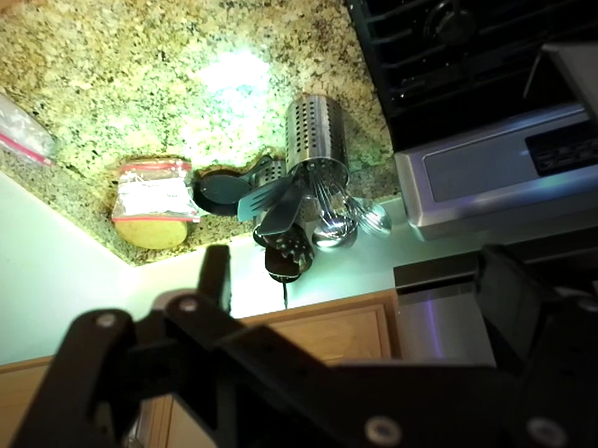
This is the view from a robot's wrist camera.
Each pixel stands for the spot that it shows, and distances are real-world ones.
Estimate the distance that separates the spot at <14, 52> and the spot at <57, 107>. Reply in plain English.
The spot at <14, 52> and the spot at <57, 107> are 0.127 metres apart.
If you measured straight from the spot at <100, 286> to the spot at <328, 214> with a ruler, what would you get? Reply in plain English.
Between the spot at <100, 286> and the spot at <328, 214>, the distance is 0.683 metres.
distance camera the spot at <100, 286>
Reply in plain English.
The camera sees the spot at <100, 286> at a depth of 1.193 metres.
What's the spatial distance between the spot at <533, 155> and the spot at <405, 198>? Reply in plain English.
The spot at <533, 155> and the spot at <405, 198> sit about 0.218 metres from each other.
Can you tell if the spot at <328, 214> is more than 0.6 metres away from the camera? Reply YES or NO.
YES.
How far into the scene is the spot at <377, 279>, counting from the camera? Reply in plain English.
The spot at <377, 279> appears at a camera distance of 0.964 metres.
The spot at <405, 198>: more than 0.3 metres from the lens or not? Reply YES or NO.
YES.
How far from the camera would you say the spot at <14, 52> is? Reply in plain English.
The depth at the spot at <14, 52> is 0.801 metres.
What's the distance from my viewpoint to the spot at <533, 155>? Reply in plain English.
The depth of the spot at <533, 155> is 0.787 metres.
